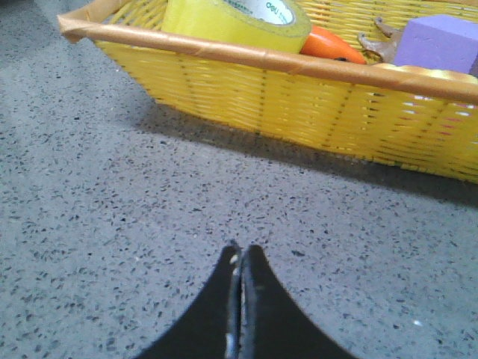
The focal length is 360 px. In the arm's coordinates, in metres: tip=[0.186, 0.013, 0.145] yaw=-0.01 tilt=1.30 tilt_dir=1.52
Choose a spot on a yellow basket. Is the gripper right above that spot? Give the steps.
Yellow basket: pixel (408, 120)
Going straight down, the gripper lands at: (232, 340)
Error right in the picture ≈ 0.089 m
Error up in the picture ≈ 0.096 m
Picture right, in the arm's axes = (cos(yaw), sin(yaw)) = (cos(-0.01), sin(-0.01)) = (1.000, -0.010)
Picture up, in the arm's axes = (-sin(yaw), cos(yaw)) = (0.010, 1.000)
Move = error right × picture right + error up × picture up = 0.089 × (1.000, -0.010) + 0.096 × (0.010, 1.000) = (0.090, 0.095) m
New position = tip + move = (0.186, 0.013) + (0.090, 0.095) = (0.276, 0.108) m
Length of the move = √(0.090² + 0.095²) = 0.131 m
Lined up (within 0.02 m)? 0.131 ≥ 0.02, so no
